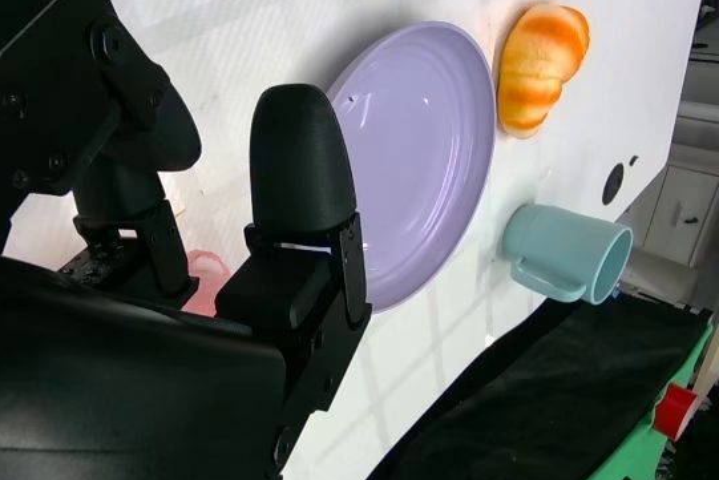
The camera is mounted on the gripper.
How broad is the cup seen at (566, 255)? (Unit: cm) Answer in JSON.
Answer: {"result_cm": 11.3}
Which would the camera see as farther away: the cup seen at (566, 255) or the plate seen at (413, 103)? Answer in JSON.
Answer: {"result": "cup"}
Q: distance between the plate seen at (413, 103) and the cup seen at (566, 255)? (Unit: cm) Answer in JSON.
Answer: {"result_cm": 23.1}
